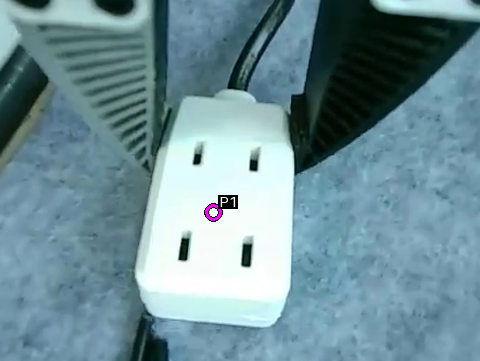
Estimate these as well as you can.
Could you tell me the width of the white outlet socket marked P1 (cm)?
3.1 centimetres
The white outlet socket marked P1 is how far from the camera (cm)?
10.2 centimetres
